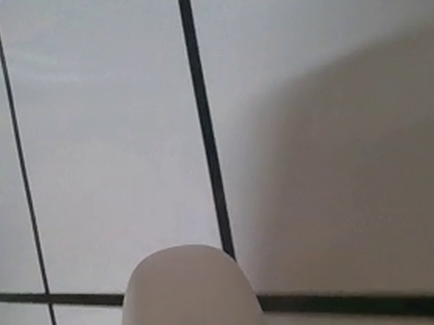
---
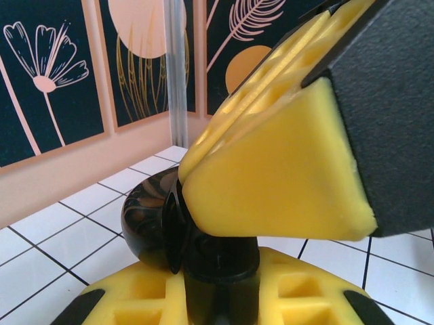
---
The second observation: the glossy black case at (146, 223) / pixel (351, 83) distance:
5.4 cm
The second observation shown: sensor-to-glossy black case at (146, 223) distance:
6.6 cm
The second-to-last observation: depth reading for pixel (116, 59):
15.1 cm
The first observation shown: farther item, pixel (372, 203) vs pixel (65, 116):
Pixel (65, 116)
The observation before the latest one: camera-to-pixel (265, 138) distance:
11.4 cm
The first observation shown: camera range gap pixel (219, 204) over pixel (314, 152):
2.1 cm
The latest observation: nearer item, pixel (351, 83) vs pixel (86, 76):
Pixel (351, 83)
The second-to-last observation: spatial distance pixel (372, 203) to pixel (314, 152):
1.4 cm
